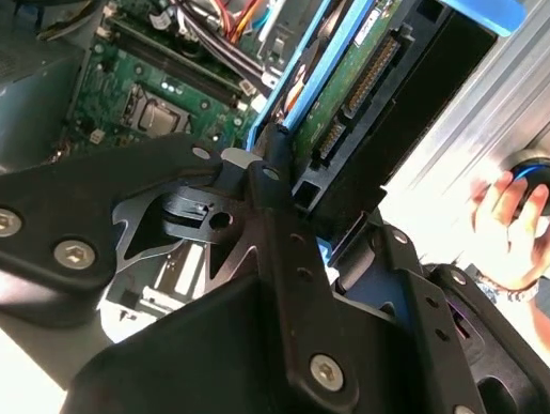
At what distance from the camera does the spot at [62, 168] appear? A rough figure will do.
approx. 8 cm
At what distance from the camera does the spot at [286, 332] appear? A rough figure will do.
approx. 7 cm
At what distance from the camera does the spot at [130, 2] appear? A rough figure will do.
approx. 40 cm
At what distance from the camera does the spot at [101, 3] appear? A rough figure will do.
approx. 40 cm
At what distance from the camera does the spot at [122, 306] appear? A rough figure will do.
approx. 39 cm
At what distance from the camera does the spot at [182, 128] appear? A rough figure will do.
approx. 46 cm
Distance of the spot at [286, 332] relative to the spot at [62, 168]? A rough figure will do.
approx. 5 cm
